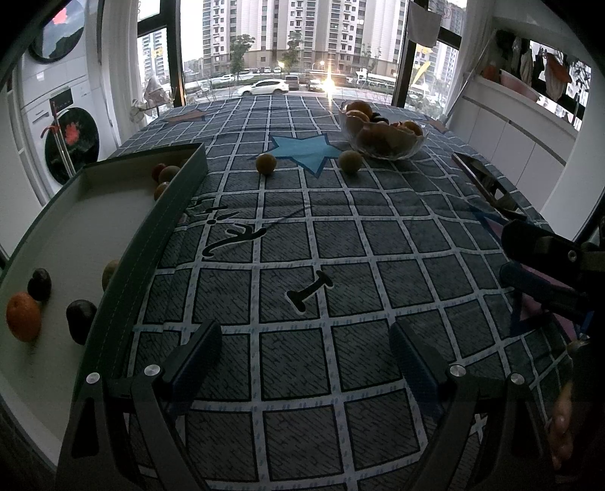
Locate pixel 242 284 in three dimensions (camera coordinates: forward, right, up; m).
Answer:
(0.139, -0.038, -0.016)

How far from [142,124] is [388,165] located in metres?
1.753

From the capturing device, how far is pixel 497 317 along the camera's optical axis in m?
0.128

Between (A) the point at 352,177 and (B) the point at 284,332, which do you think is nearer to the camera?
(B) the point at 284,332

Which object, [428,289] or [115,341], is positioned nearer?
[115,341]

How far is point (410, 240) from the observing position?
174 mm

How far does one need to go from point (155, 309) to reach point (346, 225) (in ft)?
0.491

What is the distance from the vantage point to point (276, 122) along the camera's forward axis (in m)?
0.347

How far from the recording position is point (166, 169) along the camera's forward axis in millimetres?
187

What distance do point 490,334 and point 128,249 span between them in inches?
9.54

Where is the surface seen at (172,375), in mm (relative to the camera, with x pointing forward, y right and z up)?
(65, -47, -41)

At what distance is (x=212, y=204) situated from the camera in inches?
7.43

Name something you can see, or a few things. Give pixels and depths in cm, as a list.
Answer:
- tablecloth (302,245): 16.3 cm

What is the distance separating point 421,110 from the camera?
1596 millimetres

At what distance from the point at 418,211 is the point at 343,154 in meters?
0.097

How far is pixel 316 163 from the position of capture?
0.808ft

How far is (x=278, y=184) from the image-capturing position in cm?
21.4

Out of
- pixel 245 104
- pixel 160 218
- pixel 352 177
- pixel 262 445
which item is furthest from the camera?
pixel 245 104
